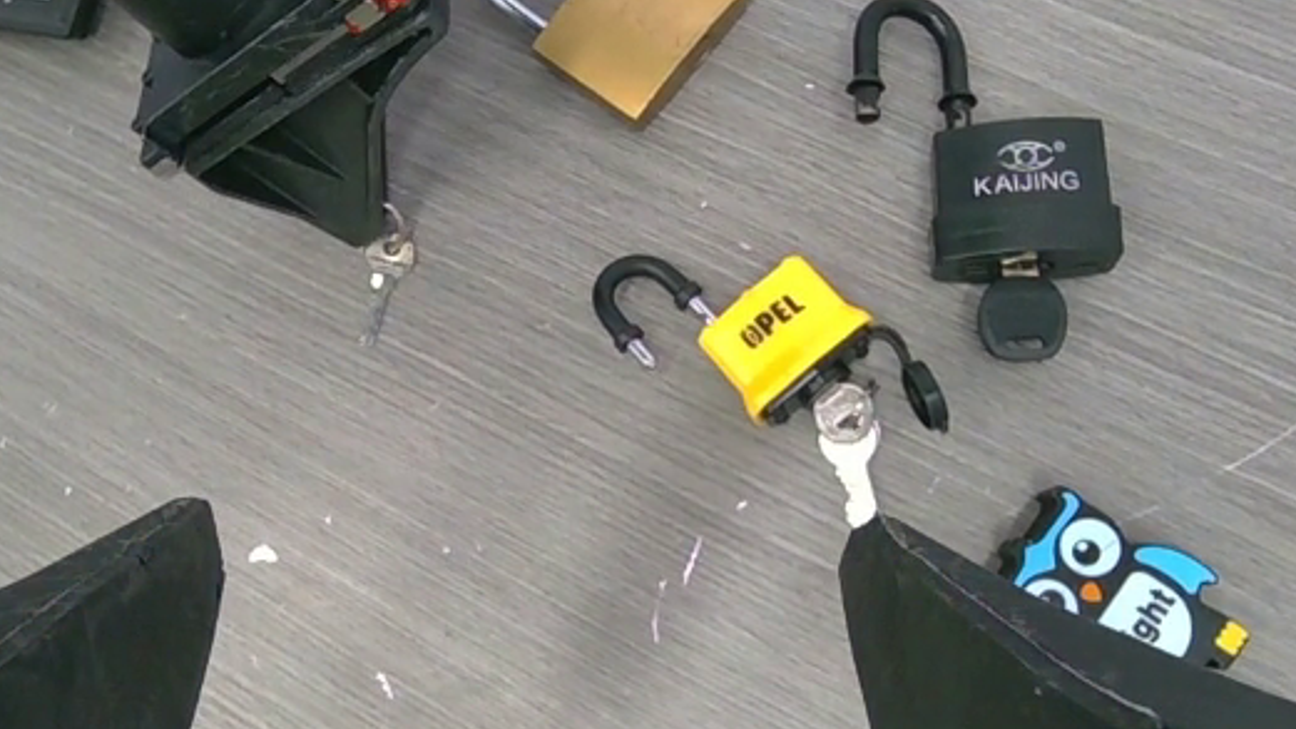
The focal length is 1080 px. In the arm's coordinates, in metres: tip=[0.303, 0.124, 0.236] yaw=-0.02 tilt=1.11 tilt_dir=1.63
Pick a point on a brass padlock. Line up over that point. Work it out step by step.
Brass padlock: at (657, 1)
Where the gripper would land: (645, 603)
Gap right in the picture ≈ 0.010 m
Gap up in the picture ≈ 0.211 m
Picture right, in the arm's axes = (cos(yaw), sin(yaw)) = (cos(-0.02), sin(-0.02)) = (1.000, -0.020)
Picture up, in the arm's axes = (-sin(yaw), cos(yaw)) = (0.020, 1.000)
Move = gap right × picture right + gap up × picture up = 0.010 × (1.000, -0.020) + 0.211 × (0.020, 1.000) = (0.014, 0.211) m
New position = tip + move = (0.303, 0.124) + (0.014, 0.211) = (0.317, 0.335) m
Length of the move = √(0.014² + 0.211²) = 0.211 m
Lined up before moving (within 0.02 m)? 0.211 ≥ 0.02, so no
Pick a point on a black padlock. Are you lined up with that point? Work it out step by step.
Black padlock: at (1023, 207)
Where the gripper would land: (645, 603)
Gap right in the picture ≈ 0.125 m
Gap up in the picture ≈ 0.123 m
Picture right, in the arm's axes = (cos(yaw), sin(yaw)) = (cos(-0.02), sin(-0.02)) = (1.000, -0.020)
Picture up, in the arm's axes = (-sin(yaw), cos(yaw)) = (0.020, 1.000)
Move = gap right × picture right + gap up × picture up = 0.125 × (1.000, -0.020) + 0.123 × (0.020, 1.000) = (0.127, 0.120) m
New position = tip + move = (0.303, 0.124) + (0.127, 0.120) = (0.430, 0.244) m
Length of the move = √(0.127² + 0.120²) = 0.175 m
Lined up (within 0.02 m)? 0.175 ≥ 0.02, so no
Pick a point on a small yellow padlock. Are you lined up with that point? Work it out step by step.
Small yellow padlock: at (789, 342)
Where the gripper would land: (645, 603)
Gap right in the picture ≈ 0.049 m
Gap up in the picture ≈ 0.081 m
Picture right, in the arm's axes = (cos(yaw), sin(yaw)) = (cos(-0.02), sin(-0.02)) = (1.000, -0.020)
Picture up, in the arm's axes = (-sin(yaw), cos(yaw)) = (0.020, 1.000)
Move = gap right × picture right + gap up × picture up = 0.049 × (1.000, -0.020) + 0.081 × (0.020, 1.000) = (0.051, 0.080) m
New position = tip + move = (0.303, 0.124) + (0.051, 0.080) = (0.354, 0.204) m
Length of the move = √(0.051² + 0.080²) = 0.095 m
Lined up (within 0.02 m)? 0.095 ≥ 0.02, so no
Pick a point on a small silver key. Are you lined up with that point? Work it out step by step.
Small silver key: at (394, 250)
Where the gripper would land: (645, 603)
Gap right in the picture ≈ -0.092 m
Gap up in the picture ≈ 0.130 m
Picture right, in the arm's axes = (cos(yaw), sin(yaw)) = (cos(-0.02), sin(-0.02)) = (1.000, -0.020)
Picture up, in the arm's axes = (-sin(yaw), cos(yaw)) = (0.020, 1.000)
Move = gap right × picture right + gap up × picture up = -0.092 × (1.000, -0.020) + 0.130 × (0.020, 1.000) = (-0.089, 0.132) m
New position = tip + move = (0.303, 0.124) + (-0.089, 0.132) = (0.214, 0.256) m
Length of the move = √((-0.089)² + 0.132²) = 0.159 m
Lined up (within 0.02 m)? 0.159 ≥ 0.02, so no
